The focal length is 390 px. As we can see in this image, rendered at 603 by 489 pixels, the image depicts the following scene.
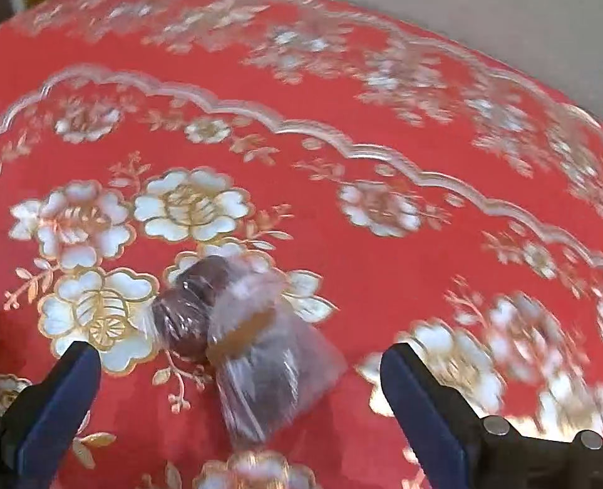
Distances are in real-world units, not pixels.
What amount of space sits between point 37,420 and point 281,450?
0.098 metres

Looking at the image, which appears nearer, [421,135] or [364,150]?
[364,150]

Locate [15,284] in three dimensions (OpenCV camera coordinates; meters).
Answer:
(-0.139, 0.021, 0.151)

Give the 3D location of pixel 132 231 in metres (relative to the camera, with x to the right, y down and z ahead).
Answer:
(-0.086, -0.006, 0.183)

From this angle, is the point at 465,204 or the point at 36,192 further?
the point at 465,204

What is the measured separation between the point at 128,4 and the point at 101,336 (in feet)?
1.375

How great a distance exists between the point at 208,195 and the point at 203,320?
0.094 meters

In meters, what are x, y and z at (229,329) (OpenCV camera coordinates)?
(-0.024, 0.029, 0.127)

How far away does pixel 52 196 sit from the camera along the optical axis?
185 mm

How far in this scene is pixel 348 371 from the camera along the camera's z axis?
0.161m

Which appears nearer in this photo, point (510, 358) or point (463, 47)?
point (510, 358)

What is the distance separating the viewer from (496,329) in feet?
0.611

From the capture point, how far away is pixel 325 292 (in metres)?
0.183

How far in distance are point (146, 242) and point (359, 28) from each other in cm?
35.3

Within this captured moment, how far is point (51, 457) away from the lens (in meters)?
0.066

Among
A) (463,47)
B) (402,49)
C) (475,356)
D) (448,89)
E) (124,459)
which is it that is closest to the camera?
(124,459)

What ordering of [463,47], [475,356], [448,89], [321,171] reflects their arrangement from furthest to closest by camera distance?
[463,47] > [448,89] > [321,171] > [475,356]

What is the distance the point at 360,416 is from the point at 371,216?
111 millimetres

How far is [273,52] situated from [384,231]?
206 mm

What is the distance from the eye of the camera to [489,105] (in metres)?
0.335

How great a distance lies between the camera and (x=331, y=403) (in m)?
0.152

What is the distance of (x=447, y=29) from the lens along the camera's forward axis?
17.09 inches

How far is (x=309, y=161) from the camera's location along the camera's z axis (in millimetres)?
234
